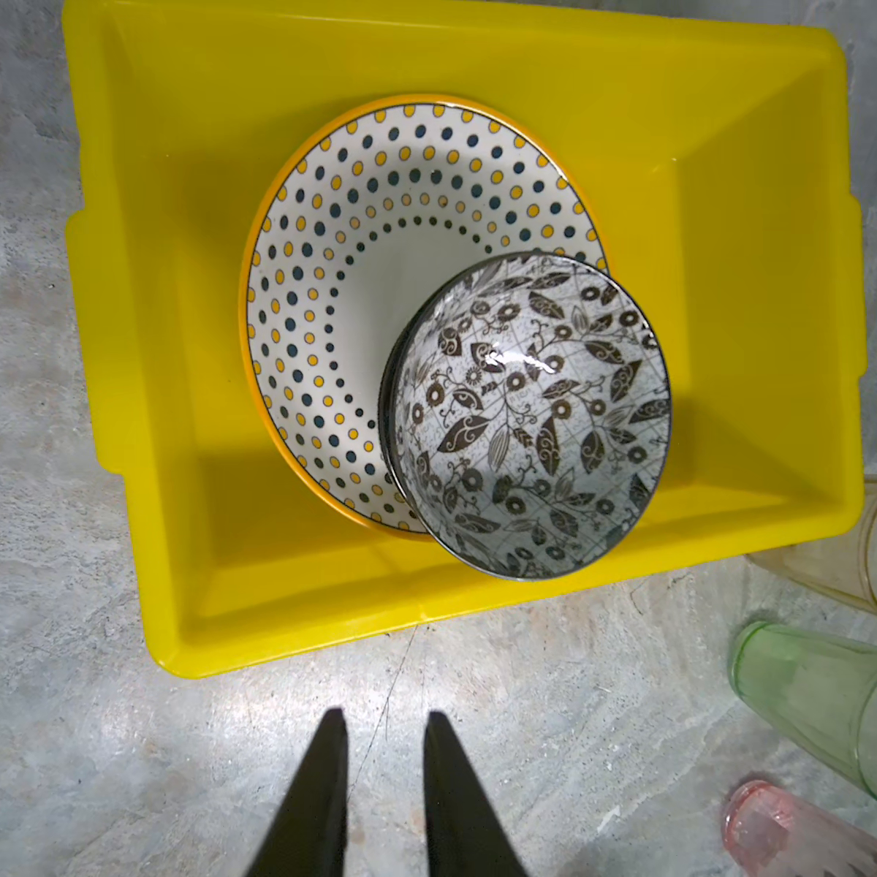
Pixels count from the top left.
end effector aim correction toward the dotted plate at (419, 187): 0.023 metres to the right and 0.087 metres up
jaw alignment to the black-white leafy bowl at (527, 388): 0.071 metres to the right and 0.007 metres up
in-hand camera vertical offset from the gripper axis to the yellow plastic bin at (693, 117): 0.122 metres up
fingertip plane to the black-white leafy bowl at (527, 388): 0.160 metres
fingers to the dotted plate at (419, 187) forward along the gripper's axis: 0.232 metres
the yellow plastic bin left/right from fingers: 0.186 metres to the right
